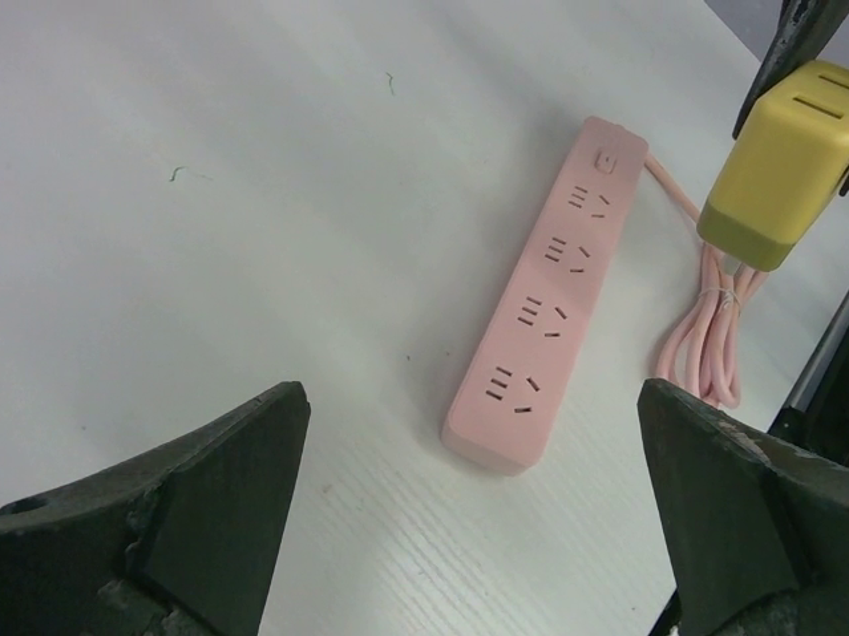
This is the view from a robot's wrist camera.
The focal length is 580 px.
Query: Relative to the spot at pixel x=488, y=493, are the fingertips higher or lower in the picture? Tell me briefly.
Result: The fingertips are higher in the picture.
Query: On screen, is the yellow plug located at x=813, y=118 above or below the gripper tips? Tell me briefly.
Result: The yellow plug located at x=813, y=118 appears above the gripper tips in the shot.
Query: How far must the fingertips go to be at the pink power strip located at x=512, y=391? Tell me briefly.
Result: About 106 mm.
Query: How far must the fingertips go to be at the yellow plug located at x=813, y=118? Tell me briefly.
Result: About 105 mm.
